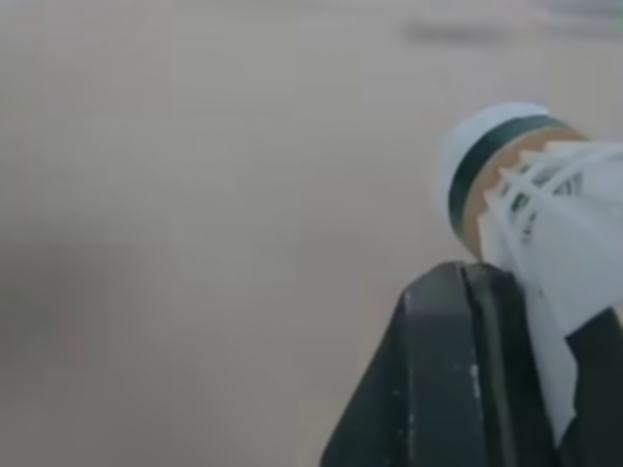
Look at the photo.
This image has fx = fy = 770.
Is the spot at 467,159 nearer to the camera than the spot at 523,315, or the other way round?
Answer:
The spot at 523,315, by the look of it.
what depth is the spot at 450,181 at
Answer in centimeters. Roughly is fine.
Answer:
I'd estimate 11 cm.
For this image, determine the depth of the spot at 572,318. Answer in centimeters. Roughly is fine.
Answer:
Roughly 7 cm.
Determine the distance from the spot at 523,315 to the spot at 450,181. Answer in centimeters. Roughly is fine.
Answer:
4 cm
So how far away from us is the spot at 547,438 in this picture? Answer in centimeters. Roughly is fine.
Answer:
That's 6 cm.
